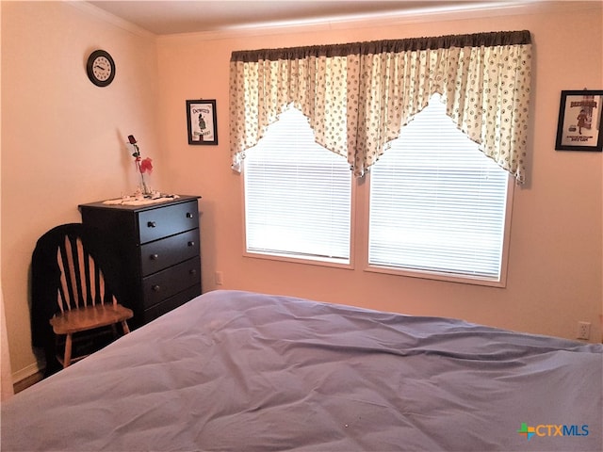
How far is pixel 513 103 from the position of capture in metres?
2.79

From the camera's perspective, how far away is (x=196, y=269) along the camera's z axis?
3582 mm

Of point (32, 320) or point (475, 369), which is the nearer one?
point (475, 369)

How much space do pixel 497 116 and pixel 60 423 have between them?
114 inches

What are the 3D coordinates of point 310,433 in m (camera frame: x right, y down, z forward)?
(0.03, 0.61, 1.23)

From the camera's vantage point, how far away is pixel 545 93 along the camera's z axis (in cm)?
277

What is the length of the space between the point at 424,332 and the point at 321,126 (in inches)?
74.9

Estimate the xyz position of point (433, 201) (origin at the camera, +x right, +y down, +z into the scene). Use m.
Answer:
(0.99, -0.18, 3.15)

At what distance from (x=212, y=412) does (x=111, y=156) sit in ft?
8.46

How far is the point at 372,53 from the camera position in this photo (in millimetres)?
3041

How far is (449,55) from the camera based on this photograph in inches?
112

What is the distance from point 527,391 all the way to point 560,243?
72.1 inches

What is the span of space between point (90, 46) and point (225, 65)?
101 cm

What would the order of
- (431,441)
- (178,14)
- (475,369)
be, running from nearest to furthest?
(431,441) → (475,369) → (178,14)

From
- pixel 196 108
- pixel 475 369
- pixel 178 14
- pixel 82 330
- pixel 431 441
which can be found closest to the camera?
pixel 431 441

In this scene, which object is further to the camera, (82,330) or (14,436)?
(82,330)

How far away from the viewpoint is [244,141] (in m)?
3.51

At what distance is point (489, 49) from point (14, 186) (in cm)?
313

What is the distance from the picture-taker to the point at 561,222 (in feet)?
9.40

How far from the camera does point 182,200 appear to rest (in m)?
3.34

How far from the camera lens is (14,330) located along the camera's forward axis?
2.65 metres

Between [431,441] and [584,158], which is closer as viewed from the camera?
[431,441]

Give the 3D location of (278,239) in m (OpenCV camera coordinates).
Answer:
(-0.20, 0.12, 3.69)
